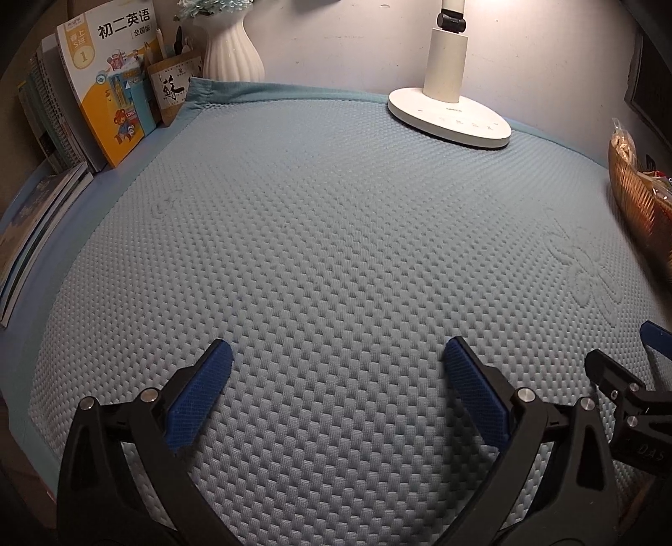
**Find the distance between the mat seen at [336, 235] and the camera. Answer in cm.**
14.8 centimetres

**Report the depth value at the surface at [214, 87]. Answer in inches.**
10.3 inches

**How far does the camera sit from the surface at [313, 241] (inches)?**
5.8 inches

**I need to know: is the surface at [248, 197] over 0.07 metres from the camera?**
yes

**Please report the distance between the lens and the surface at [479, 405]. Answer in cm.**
7.3 centimetres

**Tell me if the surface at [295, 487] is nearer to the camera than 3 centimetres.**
no

